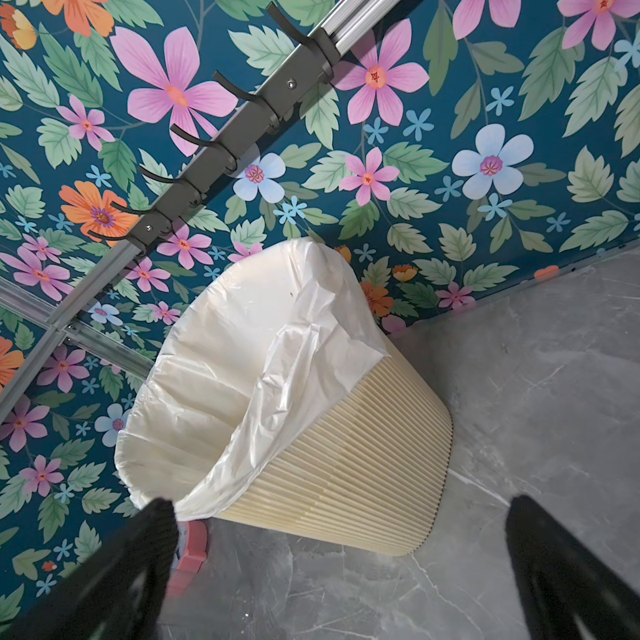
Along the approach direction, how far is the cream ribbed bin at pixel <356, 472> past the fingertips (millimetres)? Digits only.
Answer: 168
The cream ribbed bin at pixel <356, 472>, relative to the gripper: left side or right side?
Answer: right
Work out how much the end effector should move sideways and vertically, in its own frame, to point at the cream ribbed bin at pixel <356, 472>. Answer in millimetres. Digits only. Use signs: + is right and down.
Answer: (21, 179)
